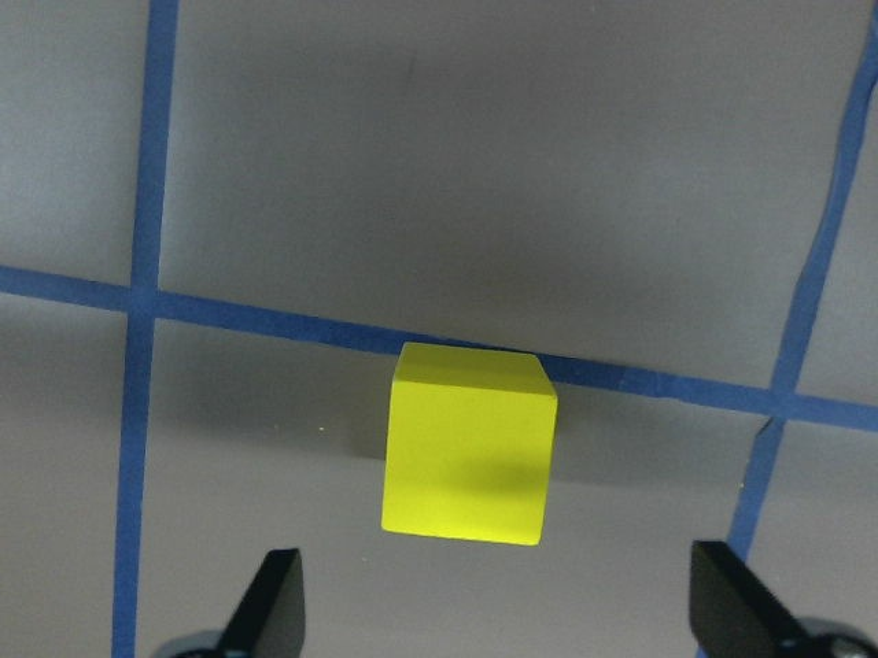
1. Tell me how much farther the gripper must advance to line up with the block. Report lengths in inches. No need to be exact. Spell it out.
one inch
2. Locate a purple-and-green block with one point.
not found
